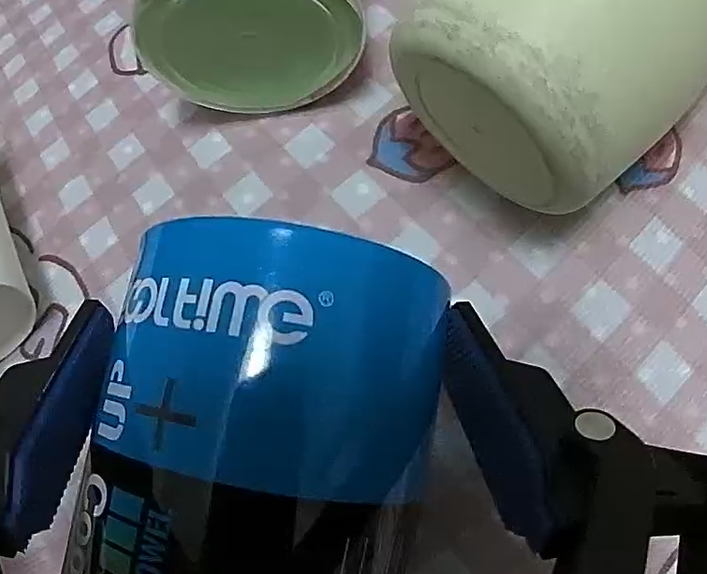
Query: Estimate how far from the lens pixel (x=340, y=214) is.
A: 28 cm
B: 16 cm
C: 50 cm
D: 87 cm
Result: B: 16 cm
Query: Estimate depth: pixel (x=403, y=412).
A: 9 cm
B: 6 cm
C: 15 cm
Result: A: 9 cm
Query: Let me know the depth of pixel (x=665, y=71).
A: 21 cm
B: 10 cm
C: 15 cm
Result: B: 10 cm
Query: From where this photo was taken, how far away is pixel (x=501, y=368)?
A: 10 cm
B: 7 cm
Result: A: 10 cm
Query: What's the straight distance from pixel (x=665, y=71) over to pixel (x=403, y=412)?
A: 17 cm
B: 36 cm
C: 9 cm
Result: C: 9 cm
